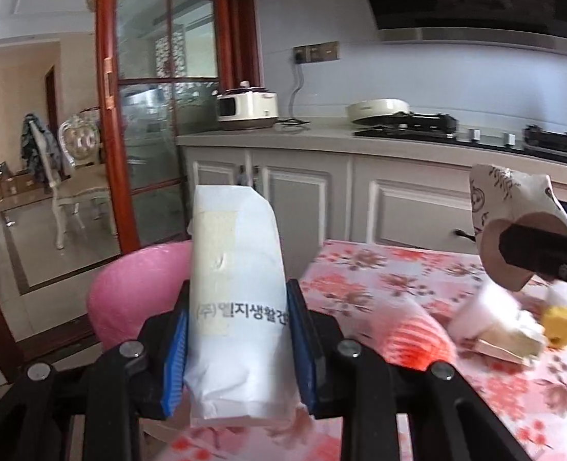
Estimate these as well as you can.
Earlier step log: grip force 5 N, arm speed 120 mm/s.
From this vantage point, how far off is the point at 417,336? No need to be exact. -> 29 centimetres.
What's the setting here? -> It's a home kitchen with pale cabinets, a gas stove and a table with a floral cover.
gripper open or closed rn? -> Closed on a white package
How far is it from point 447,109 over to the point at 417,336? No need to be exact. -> 113 centimetres.
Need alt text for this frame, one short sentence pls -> A black gripper holds a white package with Korean text in a kitchen.
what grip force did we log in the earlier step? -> 5 N
